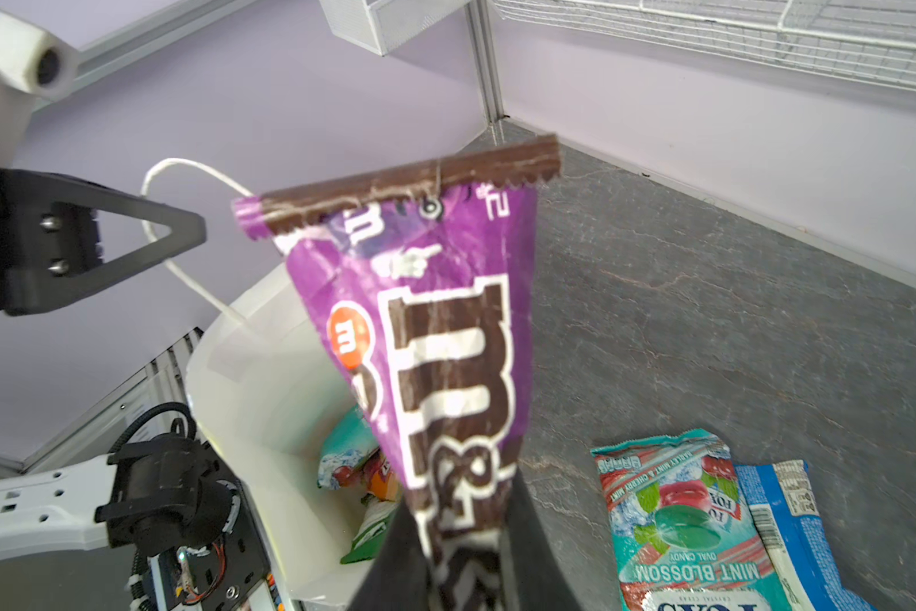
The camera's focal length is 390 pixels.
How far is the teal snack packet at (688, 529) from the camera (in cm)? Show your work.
Actual size ≈ 12.3 cm
Edges: (613, 544), (751, 517)
Size in pixels = √((751 − 613)² + (544 − 517)²) = 141 px
Distance = focal length × actual size ÷ size in pixels = 390 × 12.3 ÷ 141 = 34.0 cm
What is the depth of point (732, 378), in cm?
43.7
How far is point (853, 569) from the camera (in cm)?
32.8
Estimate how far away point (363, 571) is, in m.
0.06
